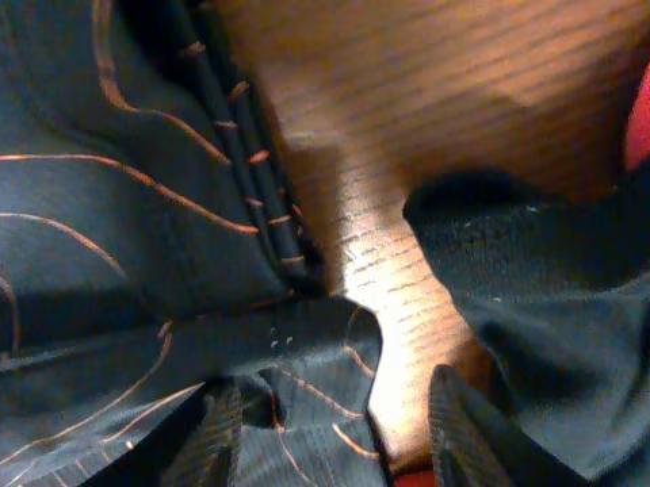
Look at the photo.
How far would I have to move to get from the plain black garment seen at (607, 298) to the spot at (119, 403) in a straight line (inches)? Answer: 4.0 in.
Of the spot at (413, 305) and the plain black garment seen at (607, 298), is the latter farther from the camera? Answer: No.
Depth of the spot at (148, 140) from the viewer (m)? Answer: 0.086 m.
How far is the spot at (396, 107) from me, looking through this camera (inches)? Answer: 3.8 in.
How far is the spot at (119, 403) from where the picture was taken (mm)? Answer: 91 mm.
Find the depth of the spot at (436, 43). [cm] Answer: 9.1 cm.
